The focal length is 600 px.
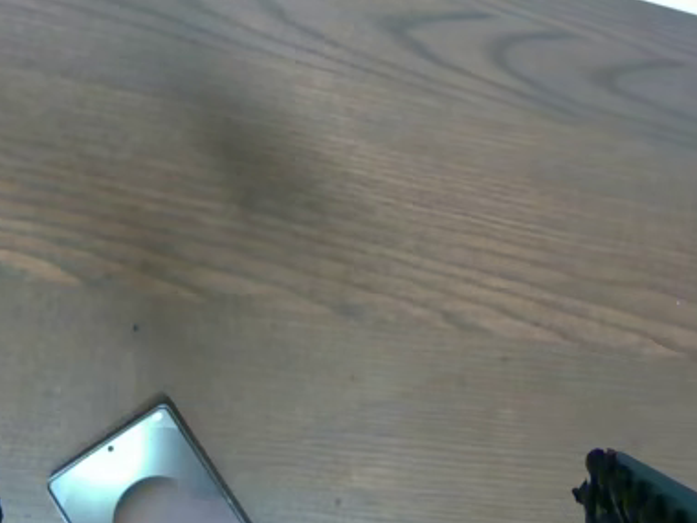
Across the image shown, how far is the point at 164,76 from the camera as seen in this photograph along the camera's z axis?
16.32 inches

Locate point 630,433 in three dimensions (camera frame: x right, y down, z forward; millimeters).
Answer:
(202, 125, 443)

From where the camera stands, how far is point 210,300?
14.73 inches

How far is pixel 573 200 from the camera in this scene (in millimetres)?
495

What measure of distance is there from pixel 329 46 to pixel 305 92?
49mm

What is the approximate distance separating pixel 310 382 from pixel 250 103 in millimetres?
203

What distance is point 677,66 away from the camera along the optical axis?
1.936ft

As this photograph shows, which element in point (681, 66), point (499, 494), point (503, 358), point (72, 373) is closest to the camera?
point (72, 373)

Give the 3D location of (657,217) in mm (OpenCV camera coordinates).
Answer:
(257, -36, 519)

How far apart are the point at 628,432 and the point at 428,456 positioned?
0.159 metres

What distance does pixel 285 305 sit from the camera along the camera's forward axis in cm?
38.9

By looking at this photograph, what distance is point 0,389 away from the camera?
31.9 cm

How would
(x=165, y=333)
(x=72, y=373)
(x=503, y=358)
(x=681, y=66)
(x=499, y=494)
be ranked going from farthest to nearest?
(x=681, y=66), (x=503, y=358), (x=499, y=494), (x=165, y=333), (x=72, y=373)

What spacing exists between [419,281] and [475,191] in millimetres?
92

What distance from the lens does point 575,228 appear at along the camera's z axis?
0.487m

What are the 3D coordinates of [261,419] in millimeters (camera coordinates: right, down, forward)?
(-54, 97, 361)

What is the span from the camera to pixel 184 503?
32.6 centimetres

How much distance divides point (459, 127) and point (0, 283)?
34.8 cm

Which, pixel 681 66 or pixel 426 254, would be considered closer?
pixel 426 254

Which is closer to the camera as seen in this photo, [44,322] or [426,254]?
[44,322]

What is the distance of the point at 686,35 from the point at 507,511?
49.4 centimetres

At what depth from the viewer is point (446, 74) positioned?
497 millimetres

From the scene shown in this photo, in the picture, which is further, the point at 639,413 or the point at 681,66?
the point at 681,66
